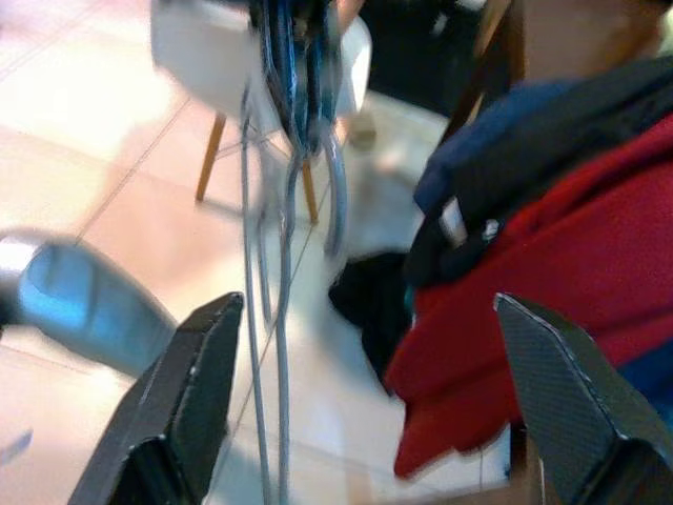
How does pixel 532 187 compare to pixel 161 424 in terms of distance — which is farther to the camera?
pixel 532 187

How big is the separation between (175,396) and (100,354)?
0.410 m

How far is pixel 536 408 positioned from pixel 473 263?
0.886ft

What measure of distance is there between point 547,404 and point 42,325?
42.8cm

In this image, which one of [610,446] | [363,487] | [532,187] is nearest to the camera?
[610,446]

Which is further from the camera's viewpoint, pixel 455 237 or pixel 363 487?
pixel 363 487

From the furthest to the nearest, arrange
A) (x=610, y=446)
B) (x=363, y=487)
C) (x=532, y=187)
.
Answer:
(x=363, y=487)
(x=532, y=187)
(x=610, y=446)

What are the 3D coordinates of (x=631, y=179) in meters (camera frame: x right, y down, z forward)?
(0.187, -0.042, 0.271)

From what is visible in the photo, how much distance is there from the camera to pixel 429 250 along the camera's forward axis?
399mm

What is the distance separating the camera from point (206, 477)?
8.0cm

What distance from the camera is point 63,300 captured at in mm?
382

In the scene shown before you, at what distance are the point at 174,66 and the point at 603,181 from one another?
0.714m

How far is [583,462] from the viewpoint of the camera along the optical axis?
2.92 inches

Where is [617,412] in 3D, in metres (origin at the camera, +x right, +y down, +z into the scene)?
(0.045, 0.027, 0.069)

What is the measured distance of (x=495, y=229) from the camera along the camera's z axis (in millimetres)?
339

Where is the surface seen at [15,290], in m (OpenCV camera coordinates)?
(-0.278, 0.039, 0.368)

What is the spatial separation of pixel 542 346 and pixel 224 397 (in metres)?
0.068

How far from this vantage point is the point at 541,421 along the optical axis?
0.090 metres

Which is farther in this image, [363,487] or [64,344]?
[363,487]

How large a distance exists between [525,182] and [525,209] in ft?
0.103

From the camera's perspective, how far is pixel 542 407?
0.293 ft

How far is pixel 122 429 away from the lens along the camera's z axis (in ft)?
0.224

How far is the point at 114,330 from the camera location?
16.33 inches
